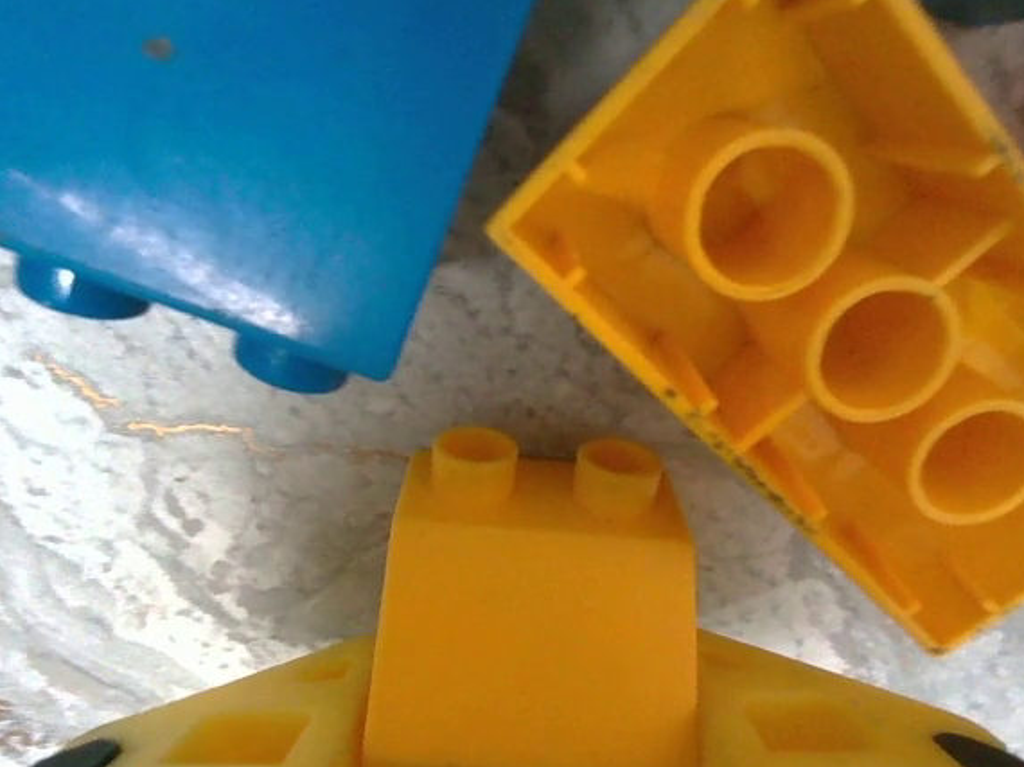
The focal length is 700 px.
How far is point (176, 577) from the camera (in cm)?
9.3
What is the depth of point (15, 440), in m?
0.084
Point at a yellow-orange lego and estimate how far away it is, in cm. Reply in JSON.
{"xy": [793, 220], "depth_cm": 5.5}
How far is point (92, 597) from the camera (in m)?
0.094
